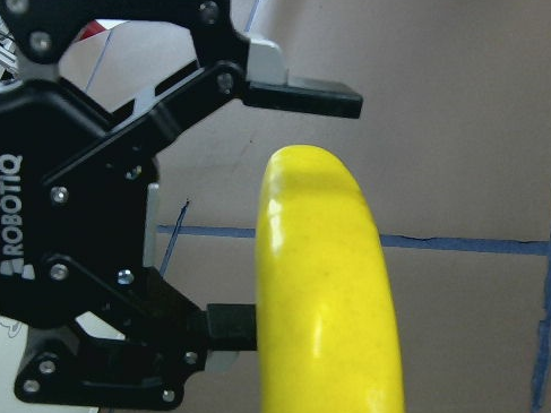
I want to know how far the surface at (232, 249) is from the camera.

approx. 535 mm

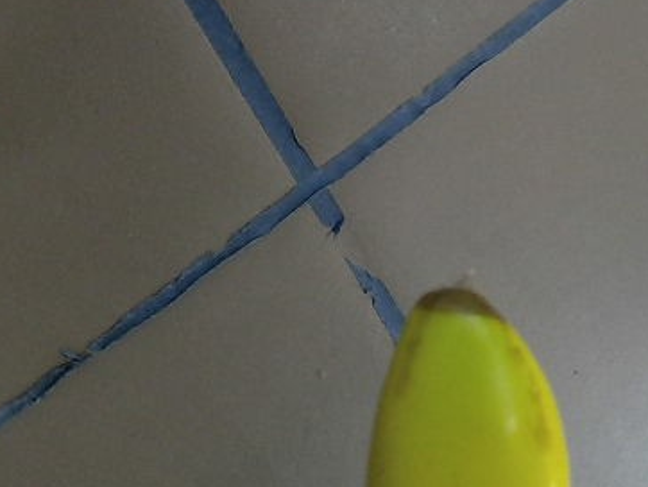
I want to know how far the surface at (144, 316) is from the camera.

approx. 326 mm

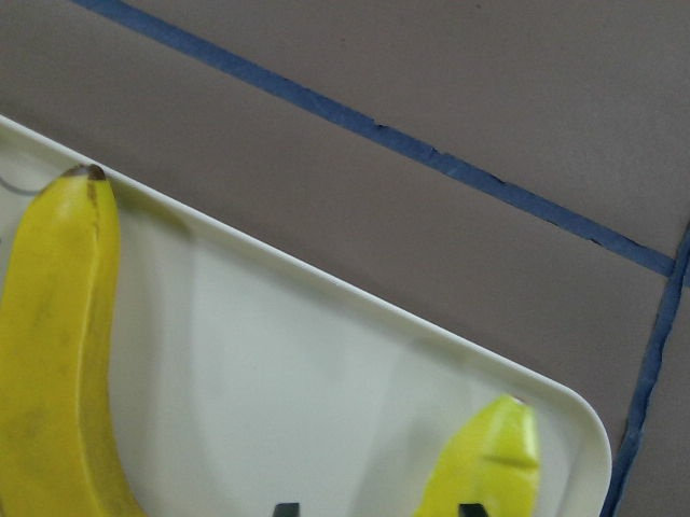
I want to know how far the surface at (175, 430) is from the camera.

approx. 202 mm

